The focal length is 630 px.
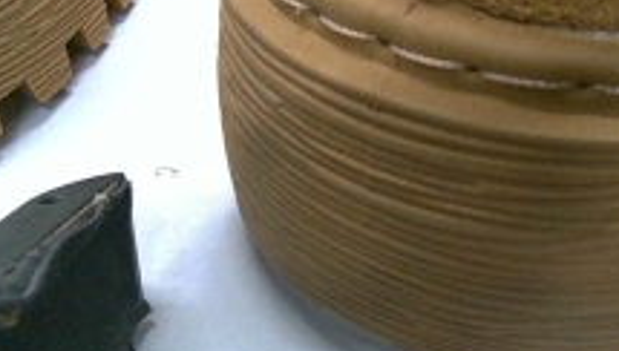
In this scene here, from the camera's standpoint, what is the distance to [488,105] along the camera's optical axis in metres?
0.06

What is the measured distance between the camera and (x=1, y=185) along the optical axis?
0.403ft

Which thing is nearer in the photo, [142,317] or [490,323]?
[490,323]

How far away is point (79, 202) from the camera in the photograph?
79mm

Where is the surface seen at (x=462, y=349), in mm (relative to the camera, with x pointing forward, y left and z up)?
(76, -19, -21)

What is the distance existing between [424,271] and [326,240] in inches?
0.51

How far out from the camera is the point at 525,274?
0.07 m

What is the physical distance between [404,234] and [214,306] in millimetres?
43

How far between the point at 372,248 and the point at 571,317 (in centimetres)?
2.4

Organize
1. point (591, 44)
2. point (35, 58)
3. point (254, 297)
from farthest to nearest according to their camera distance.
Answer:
point (35, 58)
point (254, 297)
point (591, 44)

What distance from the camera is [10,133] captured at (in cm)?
13.3

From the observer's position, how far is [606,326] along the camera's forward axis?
7.0 centimetres

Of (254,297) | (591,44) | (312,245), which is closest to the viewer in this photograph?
(591,44)

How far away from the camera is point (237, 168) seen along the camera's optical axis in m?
0.09

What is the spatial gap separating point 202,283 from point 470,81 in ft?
0.20

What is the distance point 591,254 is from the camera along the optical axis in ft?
0.21

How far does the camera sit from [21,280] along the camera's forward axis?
0.07m

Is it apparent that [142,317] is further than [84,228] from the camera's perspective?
Yes

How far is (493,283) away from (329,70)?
0.096 ft

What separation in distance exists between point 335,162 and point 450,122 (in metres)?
0.01

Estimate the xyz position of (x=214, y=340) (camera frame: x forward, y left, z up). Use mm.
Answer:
(97, 14, -25)

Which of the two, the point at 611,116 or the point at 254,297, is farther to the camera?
the point at 254,297

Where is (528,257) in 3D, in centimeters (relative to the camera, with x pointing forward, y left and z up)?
(6.4, -2.3, -0.9)
